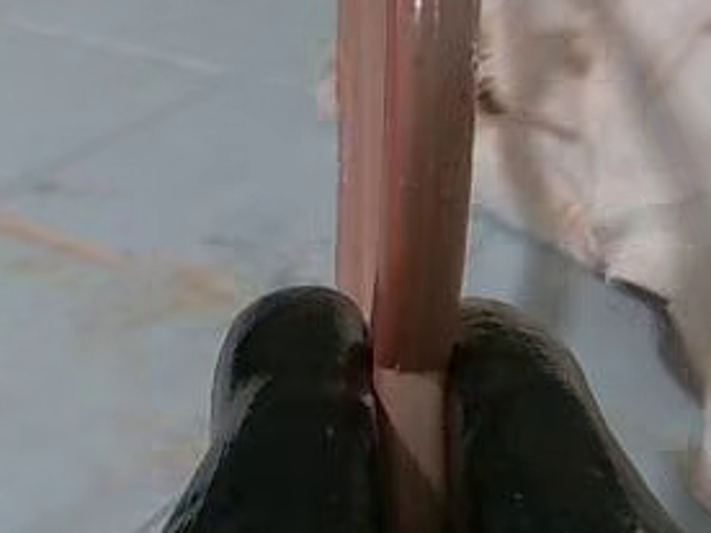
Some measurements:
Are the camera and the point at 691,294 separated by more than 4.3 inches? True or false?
true

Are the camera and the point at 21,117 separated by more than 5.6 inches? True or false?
true

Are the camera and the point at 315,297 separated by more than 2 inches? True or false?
true

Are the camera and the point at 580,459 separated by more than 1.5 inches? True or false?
true

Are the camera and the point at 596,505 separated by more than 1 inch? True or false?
true

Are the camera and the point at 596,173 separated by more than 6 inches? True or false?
true

